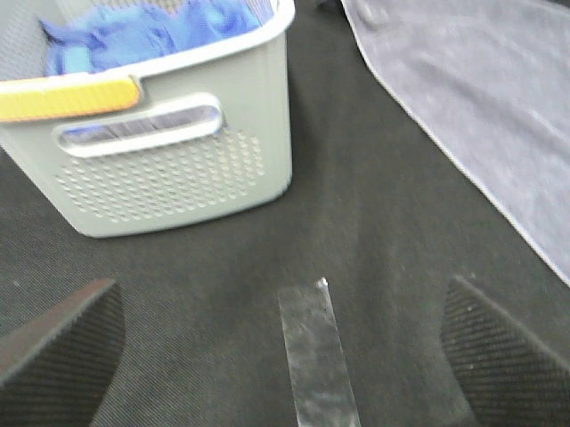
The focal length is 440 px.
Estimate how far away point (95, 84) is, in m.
0.282
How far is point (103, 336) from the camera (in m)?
0.107
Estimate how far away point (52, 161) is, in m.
0.341
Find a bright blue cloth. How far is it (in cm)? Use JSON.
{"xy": [108, 39], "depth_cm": 52.8}
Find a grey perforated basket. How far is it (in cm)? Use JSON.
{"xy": [200, 151], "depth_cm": 36.2}
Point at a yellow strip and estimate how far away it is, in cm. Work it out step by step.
Position in the image: (82, 93)
Edge pixels: (67, 75), (71, 116)
Apparent size = √((71 − 67)² + (116 − 75)²) = 41 px
Physical size ≈ 2.6 cm
Depth = focal length × physical size / apparent size = 440 × 2.6 / 41 = 27.9 cm
